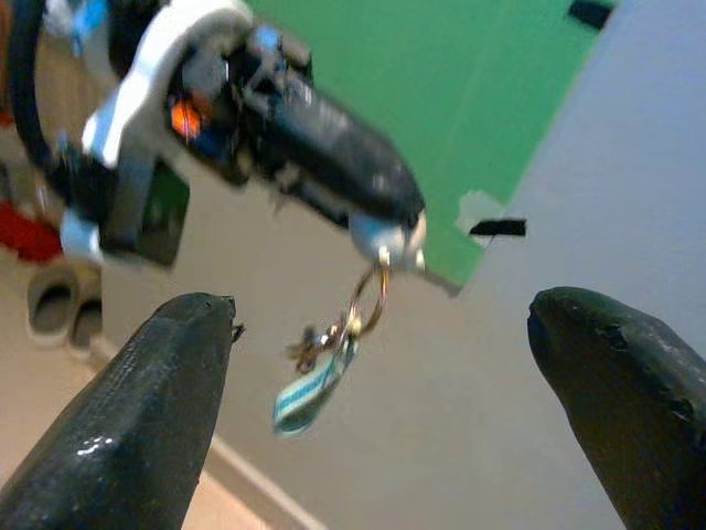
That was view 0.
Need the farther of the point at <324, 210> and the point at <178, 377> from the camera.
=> point at <324, 210>
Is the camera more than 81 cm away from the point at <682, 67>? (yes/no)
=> no
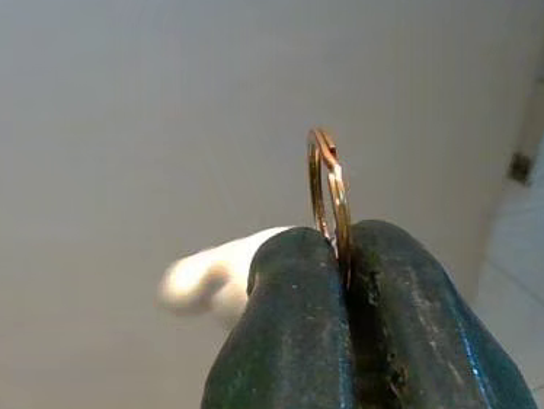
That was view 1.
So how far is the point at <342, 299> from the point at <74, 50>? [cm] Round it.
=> 46
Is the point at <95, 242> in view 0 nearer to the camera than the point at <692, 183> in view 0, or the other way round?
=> point at <95, 242> in view 0
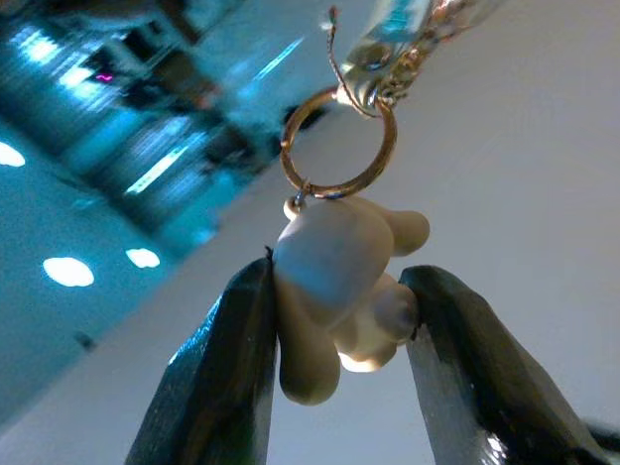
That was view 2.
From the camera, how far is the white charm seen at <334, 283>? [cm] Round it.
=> 9
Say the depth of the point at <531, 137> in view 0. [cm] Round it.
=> 41
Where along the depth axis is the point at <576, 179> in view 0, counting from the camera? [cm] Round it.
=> 41
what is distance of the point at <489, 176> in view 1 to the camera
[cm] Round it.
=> 77
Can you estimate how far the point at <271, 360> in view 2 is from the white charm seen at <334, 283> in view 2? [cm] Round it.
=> 2
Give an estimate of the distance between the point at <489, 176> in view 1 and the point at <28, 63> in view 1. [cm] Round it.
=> 57
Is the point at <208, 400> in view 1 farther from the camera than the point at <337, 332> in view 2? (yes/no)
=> no
